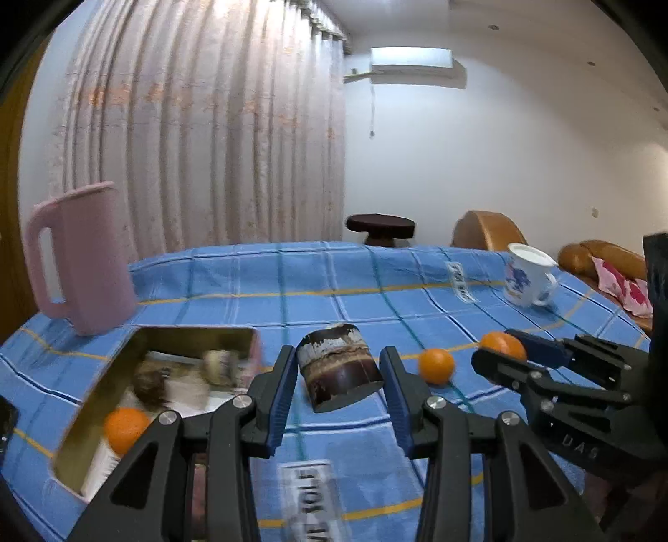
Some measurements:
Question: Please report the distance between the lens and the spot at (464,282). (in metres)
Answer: 0.431

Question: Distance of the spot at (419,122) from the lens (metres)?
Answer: 2.061

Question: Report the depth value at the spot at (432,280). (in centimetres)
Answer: 42.5

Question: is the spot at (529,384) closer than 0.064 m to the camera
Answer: No.

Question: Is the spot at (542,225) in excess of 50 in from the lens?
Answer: Yes.

